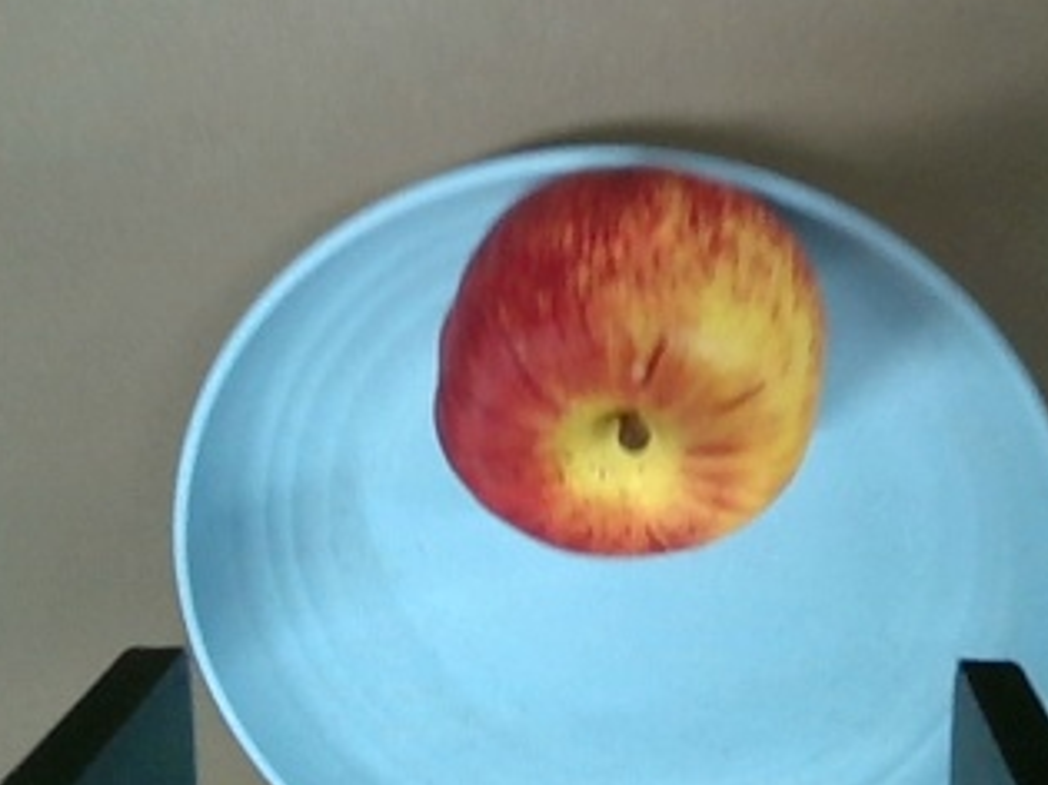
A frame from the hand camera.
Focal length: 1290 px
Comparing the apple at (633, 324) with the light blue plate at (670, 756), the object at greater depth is the light blue plate.
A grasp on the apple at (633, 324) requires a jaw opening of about 6.8 centimetres.
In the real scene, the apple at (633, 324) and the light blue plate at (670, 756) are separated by 15.1 centimetres, point to point.
